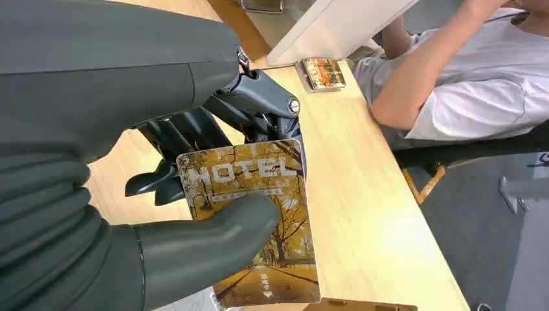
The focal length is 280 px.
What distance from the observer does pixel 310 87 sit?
0.402 m

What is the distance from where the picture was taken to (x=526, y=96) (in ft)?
1.332
